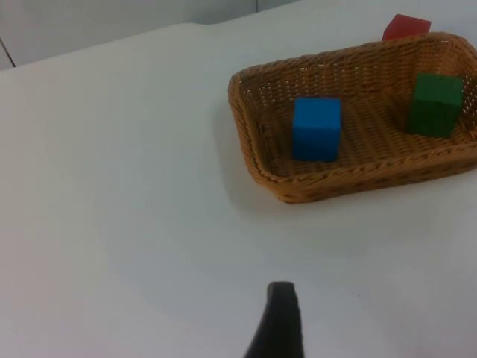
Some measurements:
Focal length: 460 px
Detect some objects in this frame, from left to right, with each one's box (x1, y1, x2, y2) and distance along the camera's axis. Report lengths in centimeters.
brown wicker basket: [229, 33, 477, 204]; 57.7 cm
blue cube: [292, 98, 341, 162]; 48.0 cm
red cube: [382, 14, 431, 40]; 60.9 cm
green cube: [407, 73, 463, 138]; 49.3 cm

